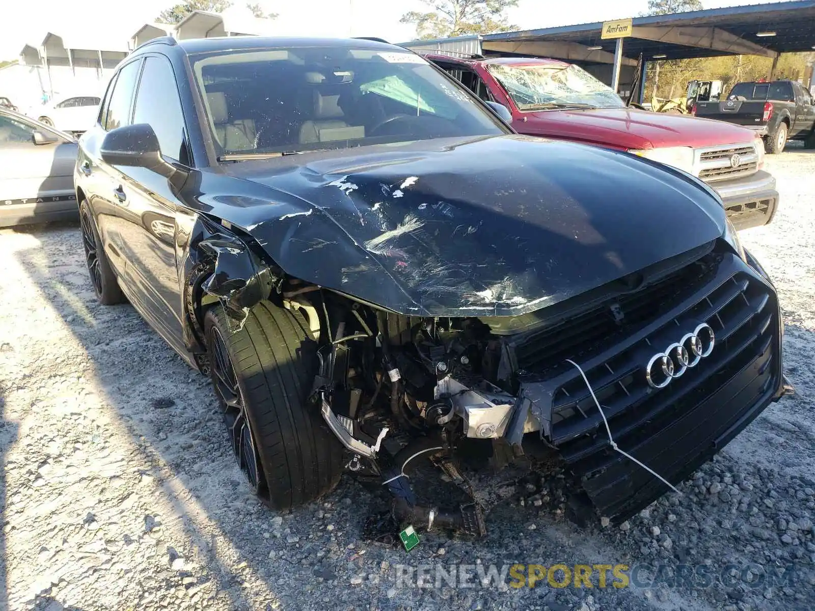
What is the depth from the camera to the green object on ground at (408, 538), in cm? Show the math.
Edges: (403, 529), (414, 547)
Real size parallel to the image plane ~ 7.5 cm
Apparent size = sqrt((414 - 403)**2 + (547 - 529)**2) = 21 px
Focal length ~ 610 px
Depth = focal length * real size / apparent size = 610 * 7.5 / 21 = 217.9 cm
